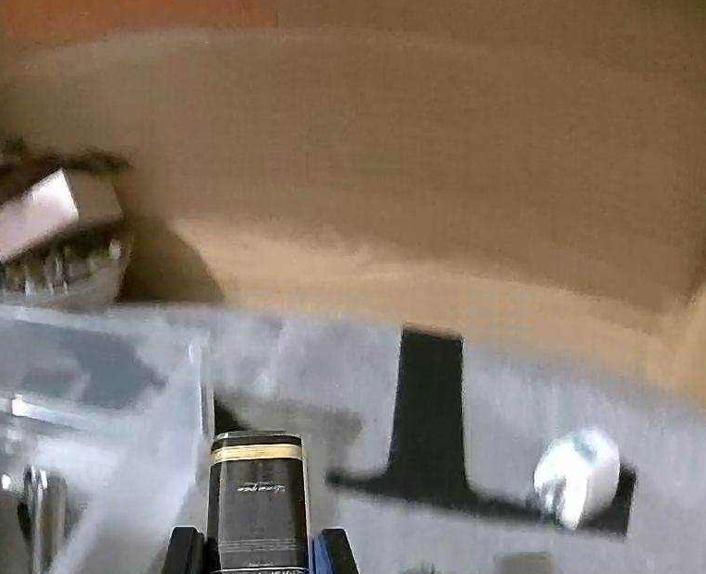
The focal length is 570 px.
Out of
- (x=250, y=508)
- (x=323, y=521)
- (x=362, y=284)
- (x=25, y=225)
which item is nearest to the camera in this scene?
(x=250, y=508)

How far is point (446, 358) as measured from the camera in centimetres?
36.2

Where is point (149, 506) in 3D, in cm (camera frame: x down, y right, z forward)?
(8.5, -7.9, 20.1)

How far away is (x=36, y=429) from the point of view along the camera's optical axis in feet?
0.874

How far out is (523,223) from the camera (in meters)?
0.385

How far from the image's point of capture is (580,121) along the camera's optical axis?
34.9 cm

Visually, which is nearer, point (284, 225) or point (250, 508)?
point (250, 508)

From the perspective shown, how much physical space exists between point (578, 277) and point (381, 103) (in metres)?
0.183

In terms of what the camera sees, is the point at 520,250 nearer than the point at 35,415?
No

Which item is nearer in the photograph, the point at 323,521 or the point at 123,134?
the point at 323,521

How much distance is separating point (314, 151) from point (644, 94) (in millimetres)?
229

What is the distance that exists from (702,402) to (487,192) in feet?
0.661

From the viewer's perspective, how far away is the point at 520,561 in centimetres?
23.7

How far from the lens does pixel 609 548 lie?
0.806 feet

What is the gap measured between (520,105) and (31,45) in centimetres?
34.3

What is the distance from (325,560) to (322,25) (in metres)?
0.327

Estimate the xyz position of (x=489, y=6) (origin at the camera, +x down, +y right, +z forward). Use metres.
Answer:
(-0.179, 0.091, 0.323)

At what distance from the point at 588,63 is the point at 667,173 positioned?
9.2 cm

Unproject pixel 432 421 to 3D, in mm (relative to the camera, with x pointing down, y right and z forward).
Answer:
(74, 46, 314)

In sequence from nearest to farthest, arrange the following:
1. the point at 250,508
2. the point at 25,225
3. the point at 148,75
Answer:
the point at 250,508, the point at 25,225, the point at 148,75

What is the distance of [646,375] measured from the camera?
413 mm

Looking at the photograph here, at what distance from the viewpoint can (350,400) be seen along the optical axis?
1.055ft

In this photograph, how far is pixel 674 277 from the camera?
1.250 feet
